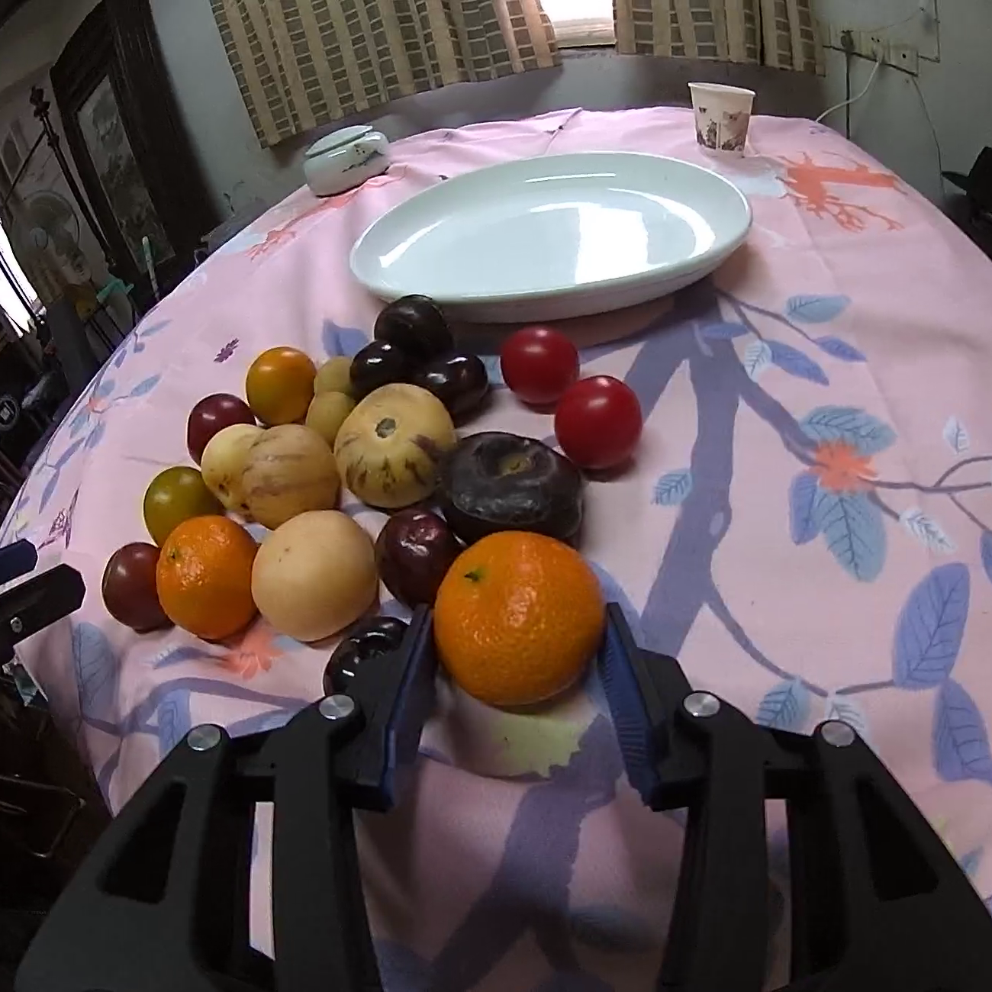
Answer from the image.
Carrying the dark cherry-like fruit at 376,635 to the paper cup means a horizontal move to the right in the frame.
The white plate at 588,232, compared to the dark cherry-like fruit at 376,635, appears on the right side in the image.
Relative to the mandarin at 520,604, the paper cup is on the right in the image.
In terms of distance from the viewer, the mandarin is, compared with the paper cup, closer.
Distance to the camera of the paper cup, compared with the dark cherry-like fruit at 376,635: farther.
